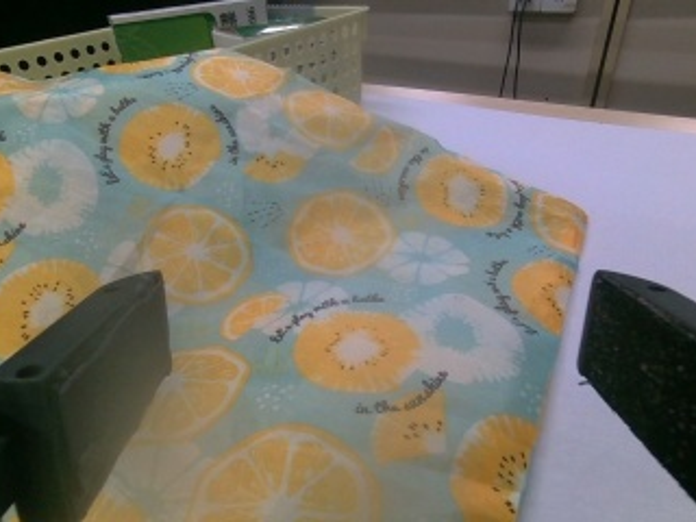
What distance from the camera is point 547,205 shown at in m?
0.251

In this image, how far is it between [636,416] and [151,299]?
0.086 m

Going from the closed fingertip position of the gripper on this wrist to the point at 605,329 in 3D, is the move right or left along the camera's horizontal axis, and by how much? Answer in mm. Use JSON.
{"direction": "right", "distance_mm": 42}

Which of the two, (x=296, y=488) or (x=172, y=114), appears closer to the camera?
(x=296, y=488)

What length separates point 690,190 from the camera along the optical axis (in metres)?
0.272

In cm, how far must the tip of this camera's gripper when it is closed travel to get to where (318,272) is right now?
10.9

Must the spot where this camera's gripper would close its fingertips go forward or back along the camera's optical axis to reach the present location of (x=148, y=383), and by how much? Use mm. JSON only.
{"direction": "back", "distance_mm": 31}

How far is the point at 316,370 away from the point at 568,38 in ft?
4.867

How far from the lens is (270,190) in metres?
0.232

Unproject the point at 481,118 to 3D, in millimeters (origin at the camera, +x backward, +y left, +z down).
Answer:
(-396, -111, -118)

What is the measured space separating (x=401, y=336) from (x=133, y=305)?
116mm

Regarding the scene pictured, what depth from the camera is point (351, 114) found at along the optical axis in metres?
0.257

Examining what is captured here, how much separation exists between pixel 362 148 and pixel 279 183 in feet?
0.164

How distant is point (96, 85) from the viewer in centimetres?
23.2

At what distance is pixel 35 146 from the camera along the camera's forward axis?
0.215 m

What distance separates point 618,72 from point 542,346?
143.3cm

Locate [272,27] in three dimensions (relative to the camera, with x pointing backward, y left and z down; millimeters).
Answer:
(-400, 64, -200)

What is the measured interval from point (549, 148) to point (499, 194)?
0.113 meters

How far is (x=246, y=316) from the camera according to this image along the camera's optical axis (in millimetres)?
197

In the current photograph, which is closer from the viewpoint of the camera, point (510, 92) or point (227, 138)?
point (227, 138)

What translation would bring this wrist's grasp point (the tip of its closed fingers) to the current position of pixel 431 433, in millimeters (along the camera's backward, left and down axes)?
(-35, -21, 46)

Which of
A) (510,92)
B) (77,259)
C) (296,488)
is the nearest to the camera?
(296,488)

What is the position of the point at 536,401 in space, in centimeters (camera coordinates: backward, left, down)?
(-15.6, -6.1, 4.6)

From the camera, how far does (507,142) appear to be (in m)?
0.348

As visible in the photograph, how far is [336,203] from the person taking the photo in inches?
9.41

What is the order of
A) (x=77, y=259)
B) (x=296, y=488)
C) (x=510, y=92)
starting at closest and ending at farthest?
(x=296, y=488)
(x=77, y=259)
(x=510, y=92)

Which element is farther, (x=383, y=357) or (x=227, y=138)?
(x=227, y=138)
